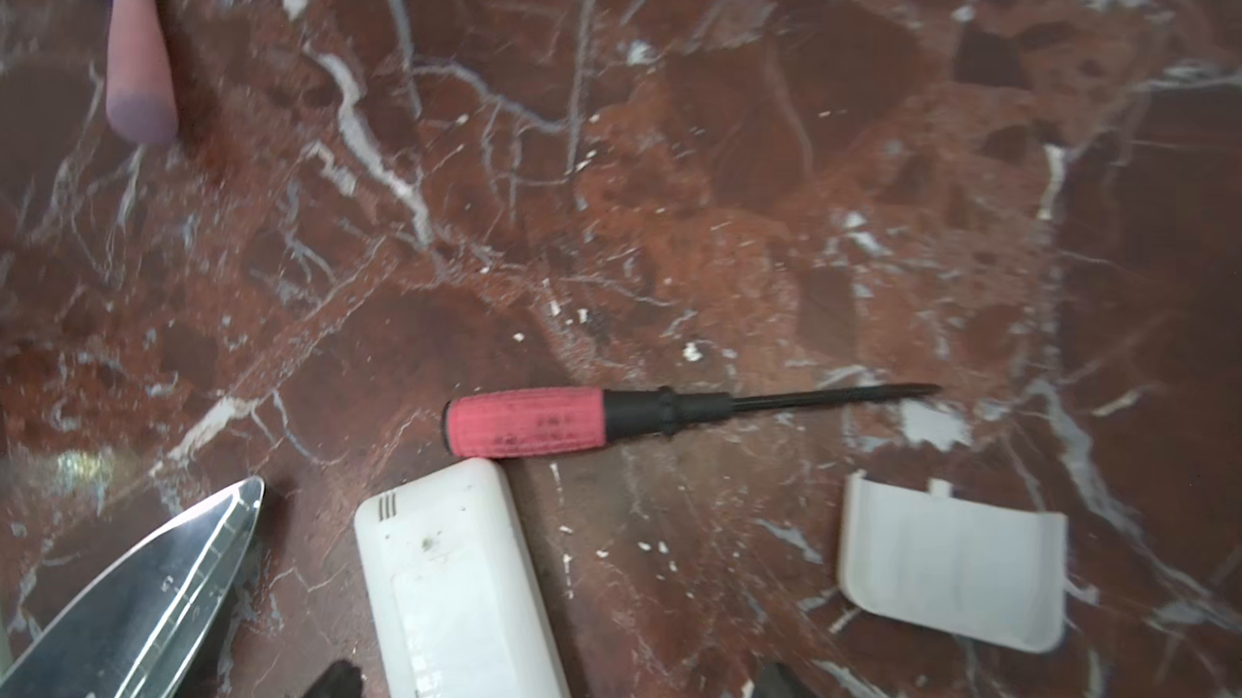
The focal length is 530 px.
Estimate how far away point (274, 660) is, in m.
0.196
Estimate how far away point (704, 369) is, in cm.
19.0
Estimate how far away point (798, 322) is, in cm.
18.8
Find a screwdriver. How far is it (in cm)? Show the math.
Pixel: (531, 422)
Endpoints: (444, 427), (847, 404)
Apparent span = √((847 - 444)² + (427 - 404)²) = 404 px
Actual span ≈ 13.6 cm
Depth = focal length · actual span / apparent span = 530 · 13.6 / 404 = 17.8 cm
